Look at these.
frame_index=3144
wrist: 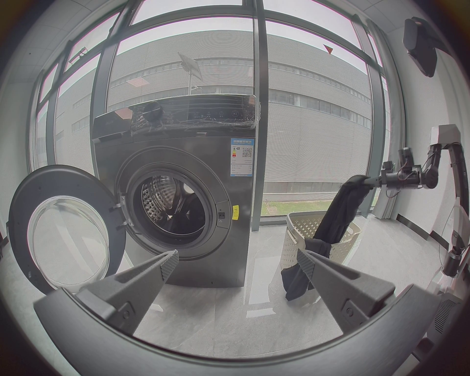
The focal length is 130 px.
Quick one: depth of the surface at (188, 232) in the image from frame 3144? The camera sees the surface at (188, 232) in the image from frame 3144 at a depth of 53.9cm.
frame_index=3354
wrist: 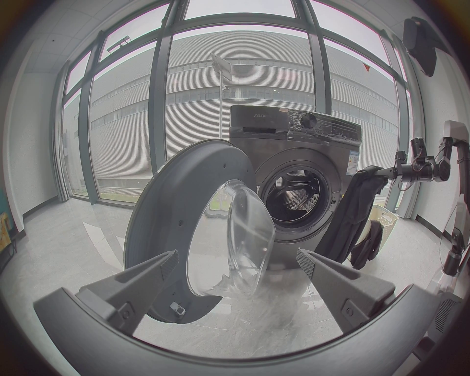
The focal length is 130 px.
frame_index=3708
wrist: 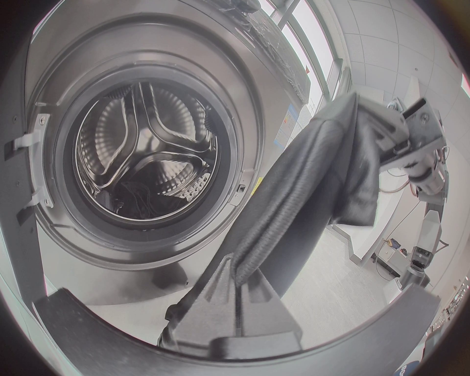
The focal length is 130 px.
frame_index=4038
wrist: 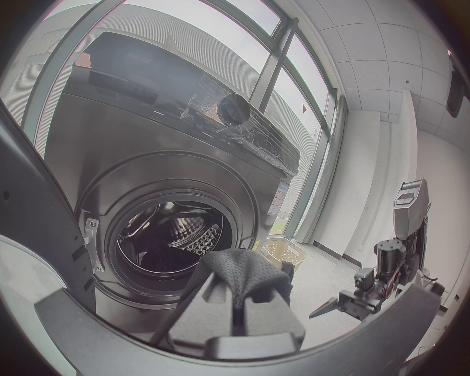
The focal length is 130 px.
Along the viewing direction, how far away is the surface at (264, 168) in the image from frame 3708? The camera depth at the surface at (264, 168) in the image from frame 3708 is 32.4cm.
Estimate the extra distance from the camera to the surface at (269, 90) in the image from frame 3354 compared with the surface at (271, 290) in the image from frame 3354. The surface at (269, 90) in the image from frame 3354 is farther from the camera than the surface at (271, 290) in the image from frame 3354 by 35.9cm.
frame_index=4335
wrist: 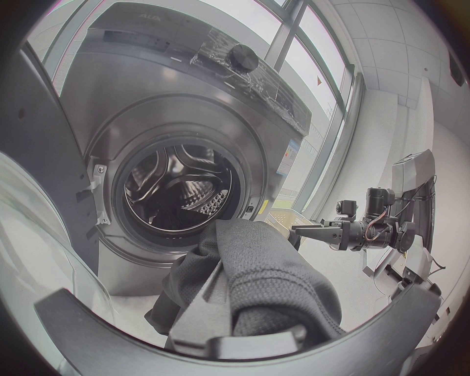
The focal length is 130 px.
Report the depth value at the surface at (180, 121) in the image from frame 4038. Along the camera's viewing axis, the surface at (180, 121) in the image from frame 4038 is 17.6cm out.
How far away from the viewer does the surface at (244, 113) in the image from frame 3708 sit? The distance between the lens and the surface at (244, 113) in the image from frame 3708 is 21.6cm.
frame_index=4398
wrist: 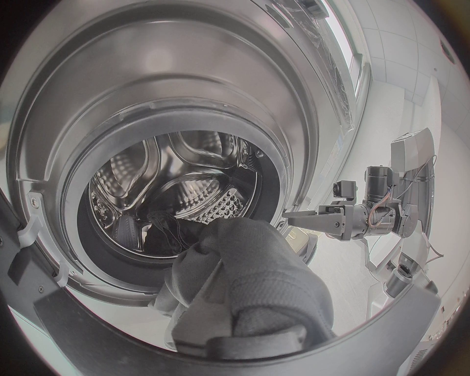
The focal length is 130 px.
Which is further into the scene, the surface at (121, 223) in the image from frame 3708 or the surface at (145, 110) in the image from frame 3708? In terms of distance to the camera, between the surface at (121, 223) in the image from frame 3708 and the surface at (145, 110) in the image from frame 3708 the larger belongs to the surface at (145, 110) in the image from frame 3708.
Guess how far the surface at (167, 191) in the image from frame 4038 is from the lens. The camera sees the surface at (167, 191) in the image from frame 4038 at a depth of 20.5cm.
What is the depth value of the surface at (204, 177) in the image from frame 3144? The surface at (204, 177) in the image from frame 3144 has a depth from the camera of 37.8cm.
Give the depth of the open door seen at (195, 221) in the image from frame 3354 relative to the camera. The estimated depth of the open door seen at (195, 221) in the image from frame 3354 from the camera is 18.5cm.
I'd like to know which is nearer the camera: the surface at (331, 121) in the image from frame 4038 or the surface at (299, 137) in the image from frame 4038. From the camera's viewpoint, the closer of the surface at (331, 121) in the image from frame 4038 and the surface at (299, 137) in the image from frame 4038 is the surface at (299, 137) in the image from frame 4038.
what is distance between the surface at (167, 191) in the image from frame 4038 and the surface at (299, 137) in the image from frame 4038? distance from the surface at (167, 191) in the image from frame 4038 to the surface at (299, 137) in the image from frame 4038 is roughly 170.6cm
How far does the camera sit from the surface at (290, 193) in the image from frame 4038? The surface at (290, 193) in the image from frame 4038 lies at roughly 170.0cm from the camera.
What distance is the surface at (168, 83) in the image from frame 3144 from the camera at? Along the camera's viewing axis, the surface at (168, 83) in the image from frame 3144 is 77.6cm out.
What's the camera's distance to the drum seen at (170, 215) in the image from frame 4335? Along the camera's viewing axis, the drum seen at (170, 215) in the image from frame 4335 is 39.7cm out.
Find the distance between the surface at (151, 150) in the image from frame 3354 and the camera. The picture puts the surface at (151, 150) in the image from frame 3354 at a depth of 100.8cm.
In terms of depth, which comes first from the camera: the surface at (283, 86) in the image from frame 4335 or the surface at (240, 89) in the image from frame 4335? Between the surface at (283, 86) in the image from frame 4335 and the surface at (240, 89) in the image from frame 4335, the lens is nearest to the surface at (240, 89) in the image from frame 4335.
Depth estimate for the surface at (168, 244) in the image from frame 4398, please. Relative to the camera, the surface at (168, 244) in the image from frame 4398 sits at a depth of 26.7cm.
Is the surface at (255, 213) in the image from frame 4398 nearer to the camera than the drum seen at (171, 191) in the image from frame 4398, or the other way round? Depth-wise, of the drum seen at (171, 191) in the image from frame 4398 and the surface at (255, 213) in the image from frame 4398, the nearer is the surface at (255, 213) in the image from frame 4398.
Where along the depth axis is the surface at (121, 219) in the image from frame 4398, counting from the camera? The depth of the surface at (121, 219) in the image from frame 4398 is 30.9cm.
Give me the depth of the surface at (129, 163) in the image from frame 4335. The camera is separated from the surface at (129, 163) in the image from frame 4335 by 18.1cm.
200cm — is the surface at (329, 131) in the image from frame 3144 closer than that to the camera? yep
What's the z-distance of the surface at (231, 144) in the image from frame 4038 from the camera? Measured from the camera, the surface at (231, 144) in the image from frame 4038 is 23.8cm away.
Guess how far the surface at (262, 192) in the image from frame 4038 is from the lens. From the lens, the surface at (262, 192) in the image from frame 4038 is about 33.9cm away.
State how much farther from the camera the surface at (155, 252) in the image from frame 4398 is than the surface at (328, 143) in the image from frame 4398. The camera's distance to the surface at (155, 252) in the image from frame 4398 is greater than its distance to the surface at (328, 143) in the image from frame 4398 by 4.9cm.
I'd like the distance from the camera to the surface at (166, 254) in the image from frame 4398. In camera coordinates, the surface at (166, 254) in the image from frame 4398 has a depth of 25.5cm.
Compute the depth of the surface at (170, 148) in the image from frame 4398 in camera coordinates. The surface at (170, 148) in the image from frame 4398 sits 32.0cm from the camera.
